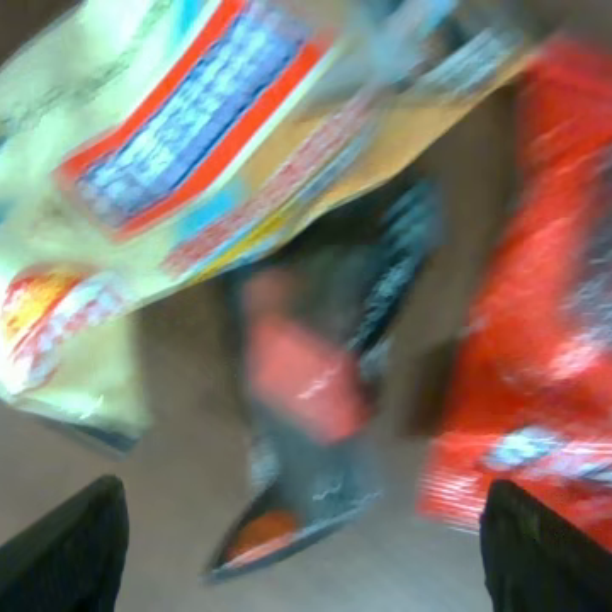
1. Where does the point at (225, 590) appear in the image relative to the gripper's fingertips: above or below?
below
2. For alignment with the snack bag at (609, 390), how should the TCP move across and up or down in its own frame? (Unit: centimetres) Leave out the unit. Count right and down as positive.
+9.8, +2.6
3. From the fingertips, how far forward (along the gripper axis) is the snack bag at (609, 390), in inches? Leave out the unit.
3.0
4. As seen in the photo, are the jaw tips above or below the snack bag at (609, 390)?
below
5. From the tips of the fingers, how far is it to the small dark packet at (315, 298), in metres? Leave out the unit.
0.114
